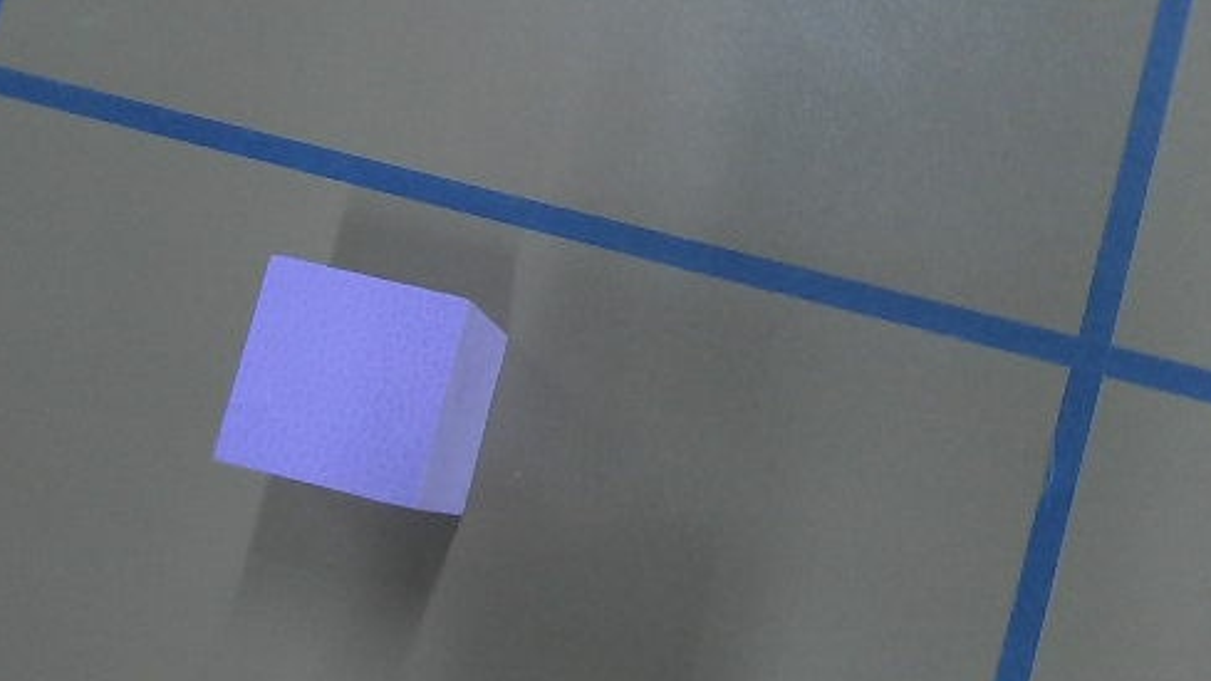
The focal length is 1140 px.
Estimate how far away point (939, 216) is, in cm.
37.4
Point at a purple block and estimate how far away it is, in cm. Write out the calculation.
Position in the image: (365, 380)
Edge pixels: (337, 490), (389, 281)
Apparent span = √((389 − 337)² + (490 − 281)²) = 215 px
Physical span ≈ 6.1 cm
Depth = focal length × physical span ÷ apparent span = 1140 × 6.1 ÷ 215 = 32.3 cm
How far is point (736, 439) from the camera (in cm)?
37.1
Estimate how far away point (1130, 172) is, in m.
0.370
